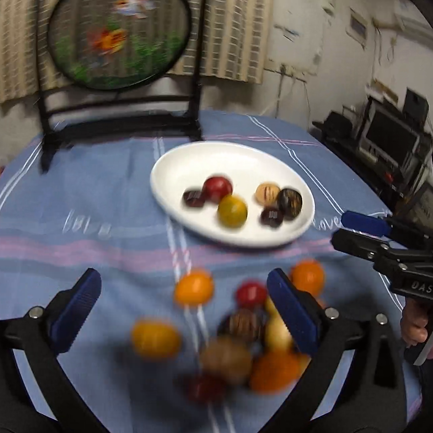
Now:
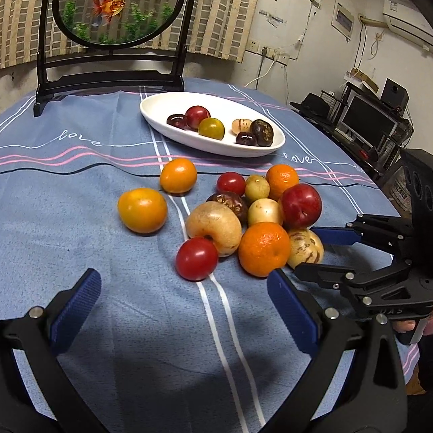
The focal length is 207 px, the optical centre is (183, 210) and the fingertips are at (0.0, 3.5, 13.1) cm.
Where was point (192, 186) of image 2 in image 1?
[209, 297]
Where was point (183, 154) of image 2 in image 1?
[201, 247]
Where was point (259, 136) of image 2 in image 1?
[286, 210]
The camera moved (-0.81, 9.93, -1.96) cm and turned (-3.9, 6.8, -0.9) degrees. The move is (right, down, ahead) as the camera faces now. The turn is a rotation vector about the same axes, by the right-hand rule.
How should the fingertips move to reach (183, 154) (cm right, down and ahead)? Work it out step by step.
Same point in image 1: (201, 247)
Lens distortion: small
Corrected for the turn = (201, 247) rotated by (3.9, -6.8, 0.9) degrees = (176, 233)
Parallax in y = 233 − 154 = 79 px
Pixels from centre = 233 − 210 = 23 px
Depth = (focal length × move down − pixels from centre × move ahead) / parallax = (207 × 9.93 − 23 × (-1.96)) / 79 = (2055.51 − (-45.08)) / 79 = 2100.59 / 79 = 26.6 cm
Right of the camera ≈ 0.1 cm
Down from the camera ≈ -7.4 cm
Offset = (right, down, depth) − fingertips = (0.1, -7.4, 26.6) − (0.0, 3.5, 13.1) = (0.1, -10.9, 13.5) cm
Between the fingers? no
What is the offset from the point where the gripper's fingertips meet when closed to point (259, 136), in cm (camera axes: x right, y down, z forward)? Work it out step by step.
Same point in image 1: (286, 210)
Lens distortion: too large to triangulate
Depth ≈ 29.1 cm
Right of the camera ≈ 11.9 cm
Down from the camera ≈ -11.5 cm
Offset = (right, down, depth) − fingertips = (11.9, -11.5, 29.1) − (0.0, 3.5, 13.1) = (11.9, -15.0, 16.0) cm
Between the fingers? no
